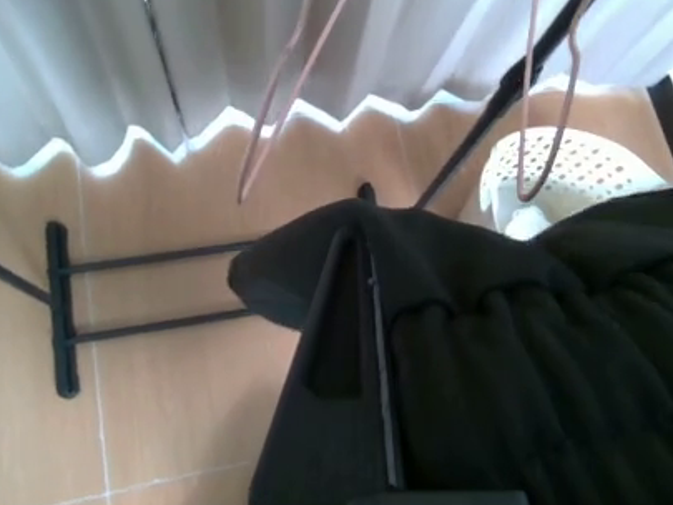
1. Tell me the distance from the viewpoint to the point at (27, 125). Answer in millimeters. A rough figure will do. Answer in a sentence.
It's 1199 mm away.
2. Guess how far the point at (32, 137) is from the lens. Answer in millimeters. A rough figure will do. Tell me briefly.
Looks like 1251 mm.
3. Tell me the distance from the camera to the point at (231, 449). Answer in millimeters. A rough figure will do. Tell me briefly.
Looks like 1198 mm.
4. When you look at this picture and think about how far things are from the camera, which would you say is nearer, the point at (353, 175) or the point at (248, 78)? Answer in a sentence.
The closer one is the point at (248, 78).
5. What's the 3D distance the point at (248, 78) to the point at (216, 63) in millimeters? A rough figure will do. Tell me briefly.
~74 mm
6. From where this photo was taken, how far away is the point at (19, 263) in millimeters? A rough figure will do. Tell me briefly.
1254 mm from the camera.
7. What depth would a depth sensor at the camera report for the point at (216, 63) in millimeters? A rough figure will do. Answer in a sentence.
I'd say 1148 mm.
